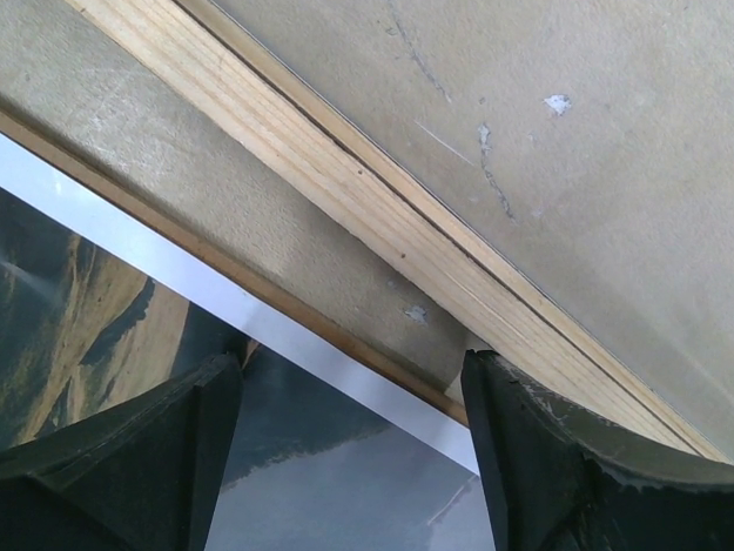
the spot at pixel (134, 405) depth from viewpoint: 100 millimeters
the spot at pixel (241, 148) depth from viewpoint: 139 millimeters
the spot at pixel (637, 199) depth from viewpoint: 146 millimeters
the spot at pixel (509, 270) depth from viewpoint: 150 millimeters
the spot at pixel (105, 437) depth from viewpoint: 85 millimeters
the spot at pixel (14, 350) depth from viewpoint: 153 millimeters
